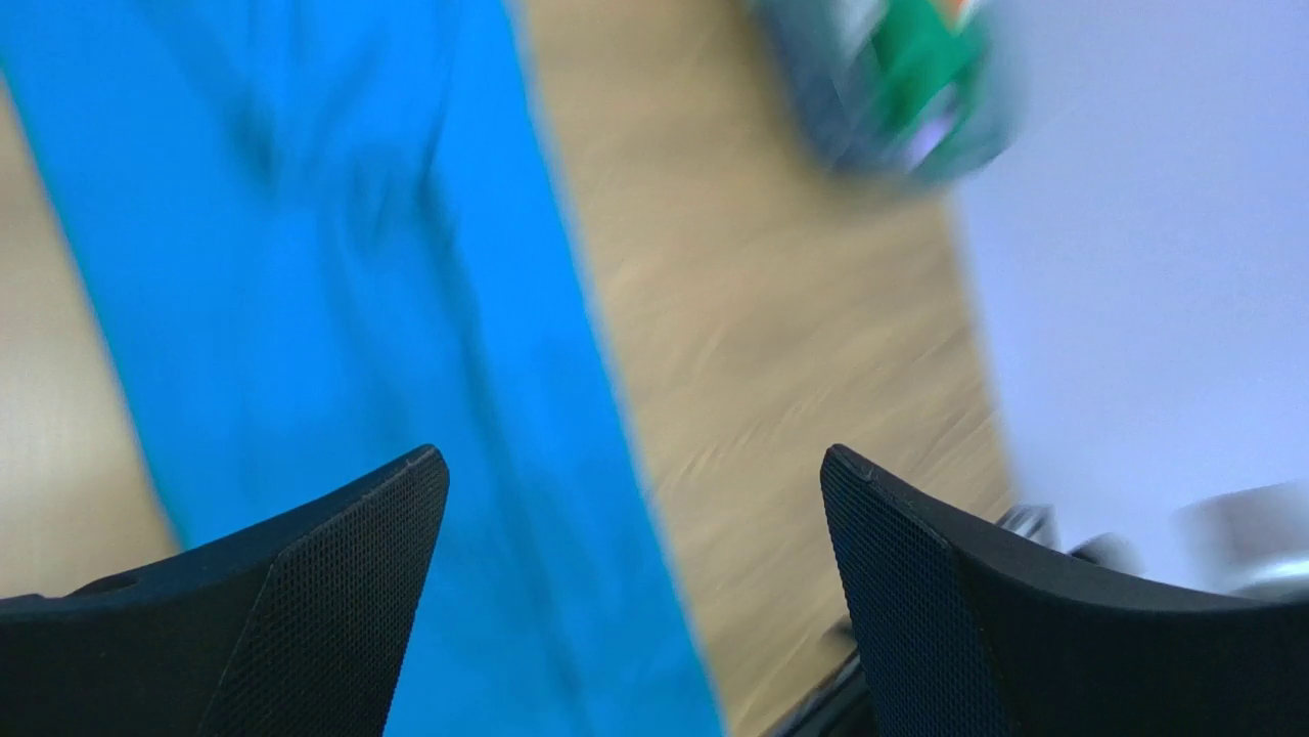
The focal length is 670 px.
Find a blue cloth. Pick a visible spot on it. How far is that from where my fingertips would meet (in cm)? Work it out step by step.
Where the fingertips would meet: at (632, 462), depth: about 14.9 cm
Blue cloth: at (283, 141), depth: about 31.5 cm
Ahead = object depth - fingertip depth = 31.5 - 14.9 = 16.6 cm
Right of the fingertips: about -17.3 cm
Down from the fingertips: about -13.2 cm
Distance = sqrt(ahead^2 + right^2 + down^2) = sqrt(16.6^2 + (-17.3)^2 + (-13.2)^2) = 27.4 cm
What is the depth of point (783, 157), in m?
0.55
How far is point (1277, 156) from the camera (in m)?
0.52
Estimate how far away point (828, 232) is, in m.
0.58
